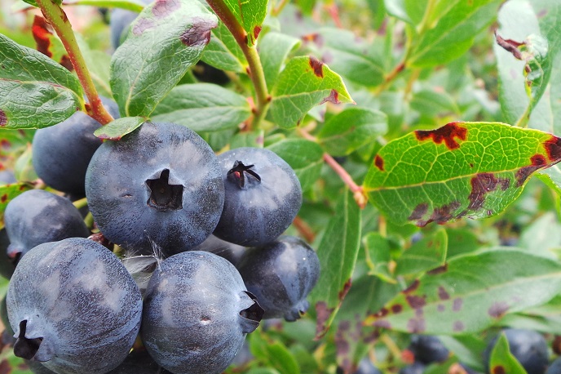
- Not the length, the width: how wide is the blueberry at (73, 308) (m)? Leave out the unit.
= 0.016
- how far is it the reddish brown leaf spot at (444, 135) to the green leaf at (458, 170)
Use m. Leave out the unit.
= 0.006
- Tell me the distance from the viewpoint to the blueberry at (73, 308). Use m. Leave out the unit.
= 0.076
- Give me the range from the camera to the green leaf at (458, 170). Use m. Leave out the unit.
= 0.094
